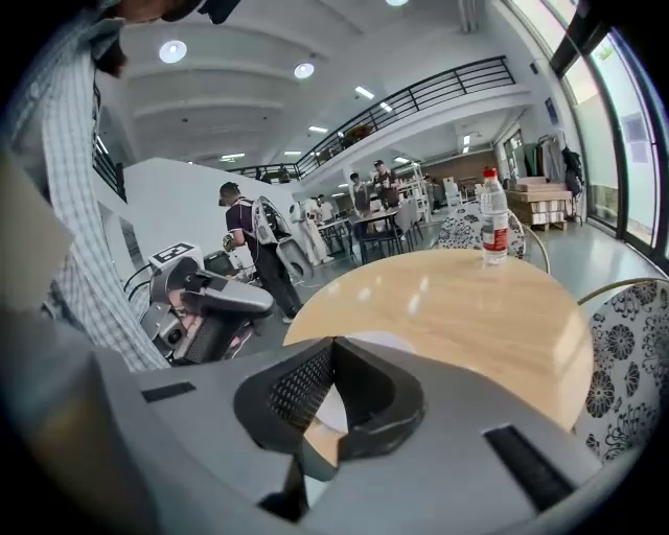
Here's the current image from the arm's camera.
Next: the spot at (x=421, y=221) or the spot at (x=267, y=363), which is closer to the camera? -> spot at (x=267, y=363)
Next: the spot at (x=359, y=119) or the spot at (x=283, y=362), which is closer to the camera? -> spot at (x=283, y=362)
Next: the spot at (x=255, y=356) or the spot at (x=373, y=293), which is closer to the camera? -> spot at (x=255, y=356)
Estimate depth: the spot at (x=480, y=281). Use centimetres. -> 26.1
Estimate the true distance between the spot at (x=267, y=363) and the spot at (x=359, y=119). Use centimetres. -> 565.5
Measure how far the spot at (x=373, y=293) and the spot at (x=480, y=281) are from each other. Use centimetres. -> 23.9
